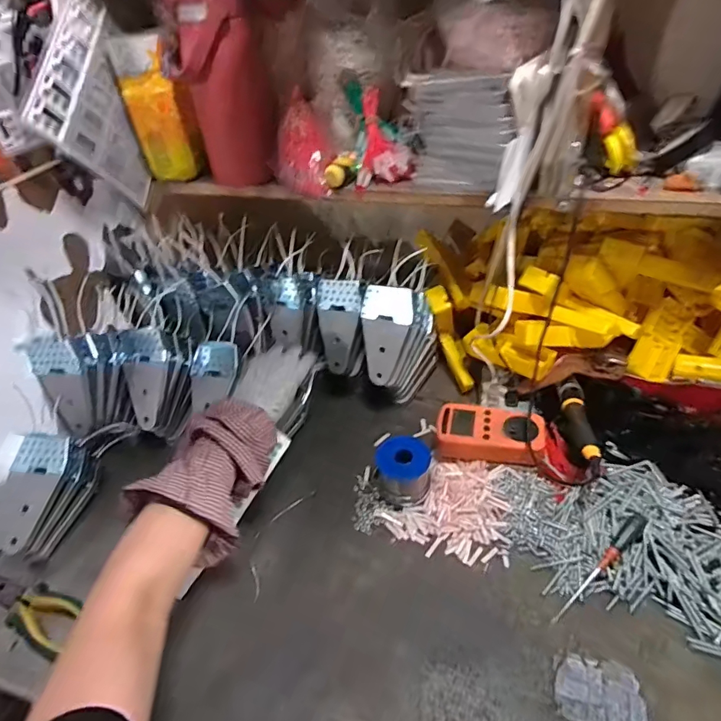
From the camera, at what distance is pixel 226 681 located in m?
0.462

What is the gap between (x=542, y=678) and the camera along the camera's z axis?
0.437 metres

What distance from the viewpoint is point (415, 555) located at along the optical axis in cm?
53.8

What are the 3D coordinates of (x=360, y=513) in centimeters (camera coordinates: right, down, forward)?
(0.0, 18.7, 57.8)

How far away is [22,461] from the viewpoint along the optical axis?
1.952 feet

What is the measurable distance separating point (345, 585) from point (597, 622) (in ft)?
0.844

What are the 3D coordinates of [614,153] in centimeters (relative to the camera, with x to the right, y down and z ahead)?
(27.2, -22.2, 50.8)

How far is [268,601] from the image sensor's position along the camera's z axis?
51.3 cm

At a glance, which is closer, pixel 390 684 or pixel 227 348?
pixel 390 684

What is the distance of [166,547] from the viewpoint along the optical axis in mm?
420

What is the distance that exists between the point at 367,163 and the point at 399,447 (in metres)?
0.354

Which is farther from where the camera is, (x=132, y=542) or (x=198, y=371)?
(x=198, y=371)

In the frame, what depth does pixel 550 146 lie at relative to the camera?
1.557 ft

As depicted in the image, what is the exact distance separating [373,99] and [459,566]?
56.4cm

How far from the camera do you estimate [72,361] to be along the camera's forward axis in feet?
1.961

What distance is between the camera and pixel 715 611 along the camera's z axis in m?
0.454

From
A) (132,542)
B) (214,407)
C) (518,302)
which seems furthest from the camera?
(518,302)

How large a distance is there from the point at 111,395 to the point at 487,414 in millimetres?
505

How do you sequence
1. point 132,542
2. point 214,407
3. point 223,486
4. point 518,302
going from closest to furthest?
1. point 132,542
2. point 223,486
3. point 214,407
4. point 518,302

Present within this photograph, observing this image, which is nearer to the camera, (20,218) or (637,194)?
(637,194)

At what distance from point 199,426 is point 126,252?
0.374m

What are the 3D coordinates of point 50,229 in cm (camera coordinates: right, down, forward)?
(-39.7, -16.8, 60.8)

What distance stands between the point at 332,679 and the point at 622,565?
0.316 meters
